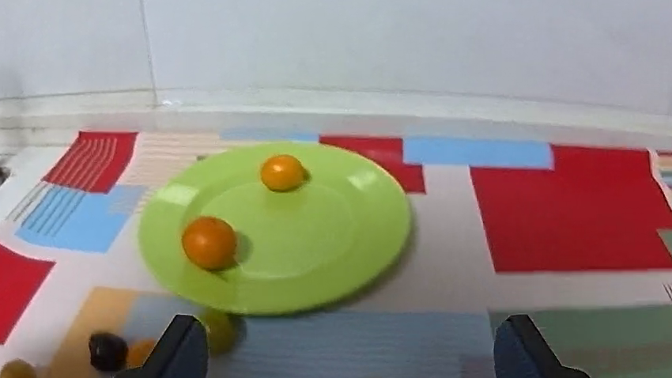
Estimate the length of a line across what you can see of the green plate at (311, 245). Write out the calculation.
Physical size: about 21.2 cm
Opposite edges: (141, 252), (409, 204)
Apparent size = sqrt((409 - 141)^2 + (252 - 204)^2) = 272 px
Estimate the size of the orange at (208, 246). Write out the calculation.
Physical size: about 3.6 cm
Opposite edges: (201, 267), (218, 218)
Apparent size = sqrt((218 - 201)^2 + (267 - 218)^2) = 52 px
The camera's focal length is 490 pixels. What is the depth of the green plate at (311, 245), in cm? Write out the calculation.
Distance from the camera = focal length * physical size / apparent size = 490 * 21.2 / 272 = 38.2 cm
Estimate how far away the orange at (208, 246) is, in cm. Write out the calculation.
Distance from the camera = focal length * physical size / apparent size = 490 * 3.6 / 52 = 33.9 cm
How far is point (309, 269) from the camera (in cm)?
34.7
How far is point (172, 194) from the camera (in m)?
0.403
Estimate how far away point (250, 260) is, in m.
0.356
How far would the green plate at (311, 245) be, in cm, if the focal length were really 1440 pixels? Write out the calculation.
Distance from the camera = focal length * physical size / apparent size = 1440 * 21.2 / 272 = 112.2 cm
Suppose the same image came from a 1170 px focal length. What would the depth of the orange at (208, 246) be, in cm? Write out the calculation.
Distance from the camera = focal length * physical size / apparent size = 1170 * 3.6 / 52 = 81.0 cm
